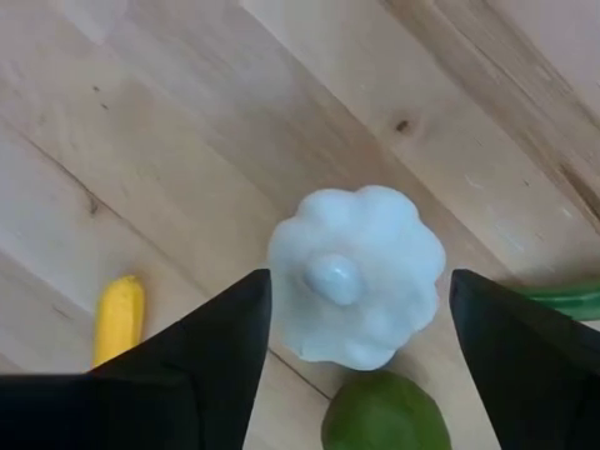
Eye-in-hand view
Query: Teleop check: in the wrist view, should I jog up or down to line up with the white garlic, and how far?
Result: up 0.5 centimeters
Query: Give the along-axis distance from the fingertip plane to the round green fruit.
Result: 1.6 centimeters
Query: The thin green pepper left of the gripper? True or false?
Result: false
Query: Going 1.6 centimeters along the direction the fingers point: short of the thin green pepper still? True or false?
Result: true
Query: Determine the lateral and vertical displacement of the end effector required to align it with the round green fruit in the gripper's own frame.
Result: right 0.9 centimeters, down 6.0 centimeters
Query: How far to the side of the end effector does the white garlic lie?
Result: left 0.4 centimeters
